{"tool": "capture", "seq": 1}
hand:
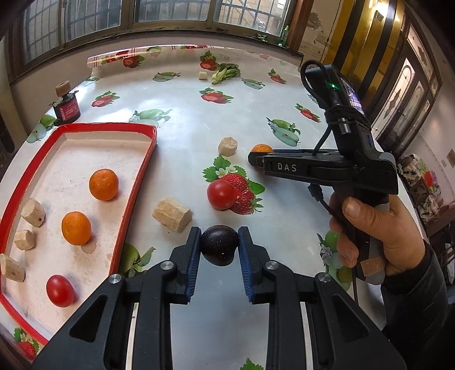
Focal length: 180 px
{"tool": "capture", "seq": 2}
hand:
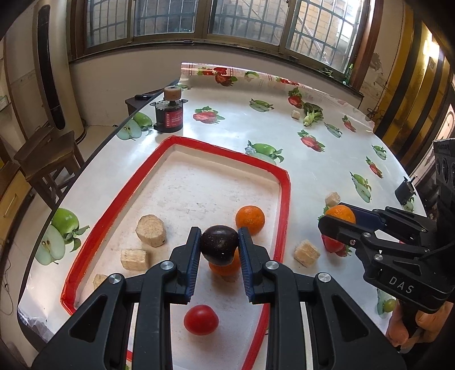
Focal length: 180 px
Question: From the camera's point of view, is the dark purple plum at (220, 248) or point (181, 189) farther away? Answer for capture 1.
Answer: point (181, 189)

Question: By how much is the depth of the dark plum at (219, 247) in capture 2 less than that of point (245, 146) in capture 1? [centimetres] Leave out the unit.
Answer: 16.5

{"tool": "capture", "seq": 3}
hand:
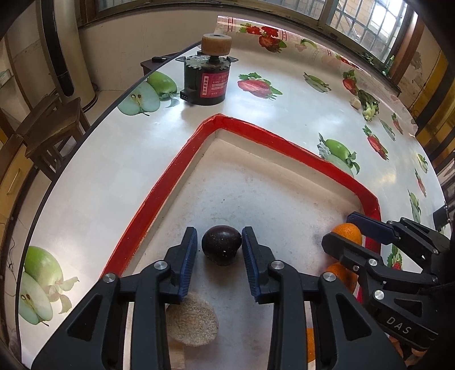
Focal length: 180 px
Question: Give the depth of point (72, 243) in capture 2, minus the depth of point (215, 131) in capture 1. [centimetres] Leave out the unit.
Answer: -12.0

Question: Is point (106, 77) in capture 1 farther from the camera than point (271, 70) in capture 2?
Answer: no

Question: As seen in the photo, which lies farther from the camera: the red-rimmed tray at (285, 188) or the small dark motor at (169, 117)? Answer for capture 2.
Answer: small dark motor

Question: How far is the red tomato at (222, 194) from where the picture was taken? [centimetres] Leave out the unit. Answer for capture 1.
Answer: 18.1

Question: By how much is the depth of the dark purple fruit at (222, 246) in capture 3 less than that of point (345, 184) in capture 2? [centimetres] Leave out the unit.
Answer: 20.5

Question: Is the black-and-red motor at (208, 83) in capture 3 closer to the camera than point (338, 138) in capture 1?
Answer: no

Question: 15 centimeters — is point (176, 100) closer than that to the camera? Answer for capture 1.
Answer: no

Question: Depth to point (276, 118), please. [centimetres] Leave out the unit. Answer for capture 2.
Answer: 44.2

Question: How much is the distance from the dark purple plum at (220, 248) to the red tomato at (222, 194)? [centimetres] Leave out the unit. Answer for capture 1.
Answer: 8.1

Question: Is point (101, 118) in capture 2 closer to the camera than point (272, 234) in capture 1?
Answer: no

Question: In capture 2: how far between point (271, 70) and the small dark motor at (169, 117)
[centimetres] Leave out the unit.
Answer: 114.8

